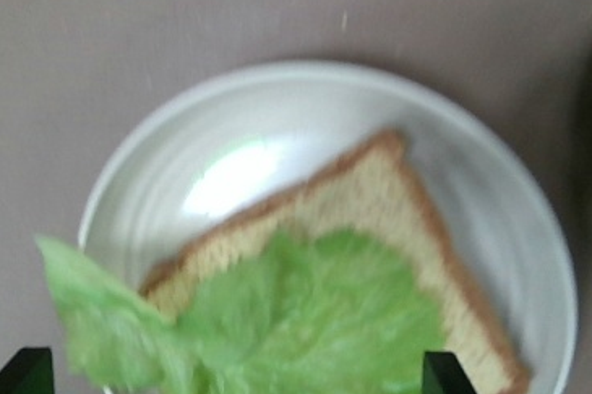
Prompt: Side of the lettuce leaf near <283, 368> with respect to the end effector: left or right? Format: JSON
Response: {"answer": "right"}

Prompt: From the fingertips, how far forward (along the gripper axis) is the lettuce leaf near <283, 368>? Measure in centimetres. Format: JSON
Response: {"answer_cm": 8.1}

